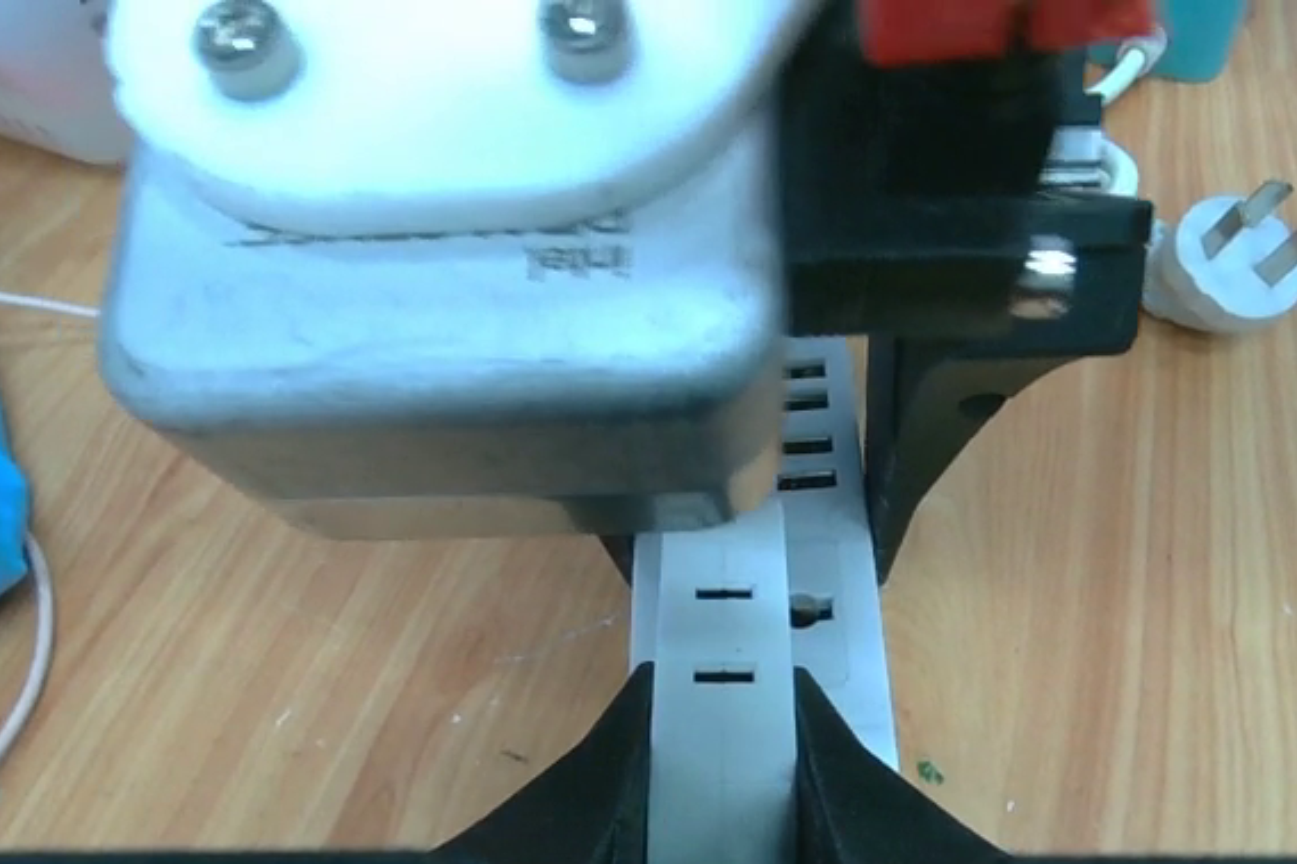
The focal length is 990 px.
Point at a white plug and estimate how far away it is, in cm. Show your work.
Pixel: (1225, 286)
Edge pixels: (1197, 206), (1258, 329)
Apparent size = √((1258 − 1197)² + (329 − 206)²) = 137 px
True size ≈ 3.4 cm
Depth = focal length × true size / apparent size = 990 × 3.4 / 137 = 24.6 cm
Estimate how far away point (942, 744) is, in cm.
20.6
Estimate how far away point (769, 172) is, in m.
0.058
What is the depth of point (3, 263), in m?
0.320
